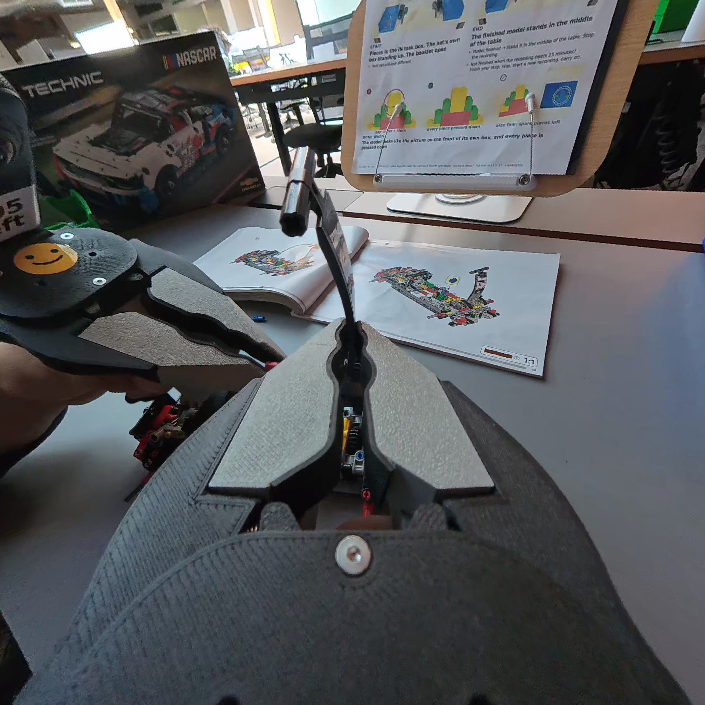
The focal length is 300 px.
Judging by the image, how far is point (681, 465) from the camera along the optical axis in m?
0.192

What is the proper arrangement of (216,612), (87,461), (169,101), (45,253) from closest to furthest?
(216,612) → (45,253) → (87,461) → (169,101)

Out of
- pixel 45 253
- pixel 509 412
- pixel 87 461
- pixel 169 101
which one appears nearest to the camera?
pixel 45 253

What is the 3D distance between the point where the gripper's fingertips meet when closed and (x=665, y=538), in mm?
216

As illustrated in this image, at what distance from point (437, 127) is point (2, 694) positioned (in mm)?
649

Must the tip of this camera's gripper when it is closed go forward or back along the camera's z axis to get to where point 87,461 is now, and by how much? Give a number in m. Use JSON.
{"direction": "forward", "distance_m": 0.109}

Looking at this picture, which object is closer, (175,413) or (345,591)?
(345,591)

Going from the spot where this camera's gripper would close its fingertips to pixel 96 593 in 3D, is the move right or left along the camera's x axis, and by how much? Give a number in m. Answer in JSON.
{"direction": "left", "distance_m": 0.041}

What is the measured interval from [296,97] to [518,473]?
2.141 metres

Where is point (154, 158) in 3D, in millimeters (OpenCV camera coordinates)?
(-403, -394, 600)

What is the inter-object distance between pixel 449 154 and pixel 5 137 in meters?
0.419

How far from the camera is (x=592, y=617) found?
4.6 centimetres

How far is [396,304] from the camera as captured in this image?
34.5 centimetres

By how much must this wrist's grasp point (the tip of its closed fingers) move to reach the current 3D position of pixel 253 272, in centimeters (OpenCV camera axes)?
(-13.6, -9.6, 25.5)

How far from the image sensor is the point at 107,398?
31.1 centimetres

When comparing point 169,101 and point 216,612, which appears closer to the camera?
point 216,612

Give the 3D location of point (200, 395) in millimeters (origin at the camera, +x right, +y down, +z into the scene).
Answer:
(-88, 25, 171)

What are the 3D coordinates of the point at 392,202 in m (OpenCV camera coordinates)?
(0.074, -0.274, 0.542)

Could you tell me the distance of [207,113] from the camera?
0.599 meters

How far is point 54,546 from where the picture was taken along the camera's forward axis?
216 millimetres

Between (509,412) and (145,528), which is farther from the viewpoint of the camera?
(509,412)

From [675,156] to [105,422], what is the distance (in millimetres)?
2240

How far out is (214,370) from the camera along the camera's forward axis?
0.154 metres

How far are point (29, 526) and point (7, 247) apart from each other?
21.5cm

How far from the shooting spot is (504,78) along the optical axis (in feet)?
1.137

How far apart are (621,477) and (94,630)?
0.263 metres

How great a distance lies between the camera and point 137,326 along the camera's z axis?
0.501 feet
